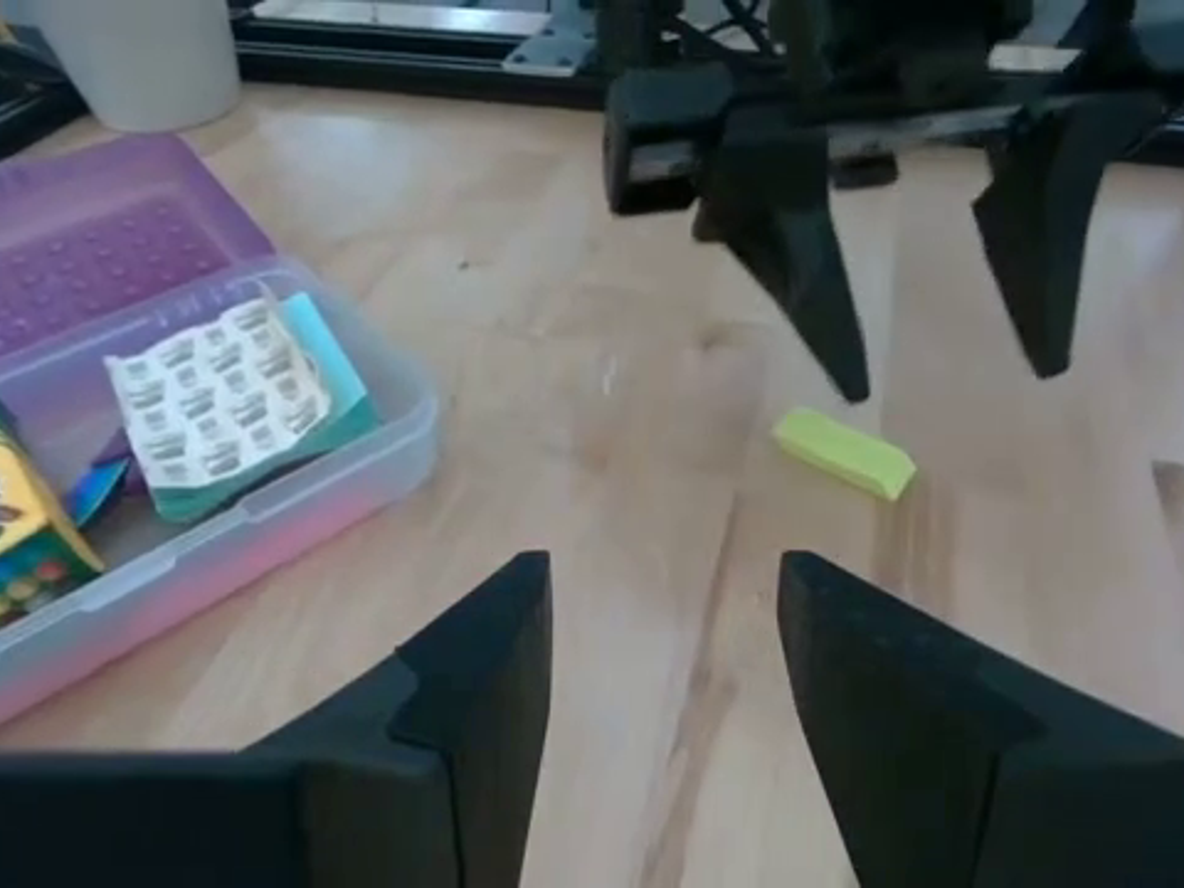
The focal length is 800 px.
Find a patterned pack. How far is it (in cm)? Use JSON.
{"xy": [215, 390], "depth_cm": 27.8}
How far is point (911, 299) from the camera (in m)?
0.364
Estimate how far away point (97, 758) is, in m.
0.036
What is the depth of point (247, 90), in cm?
57.3
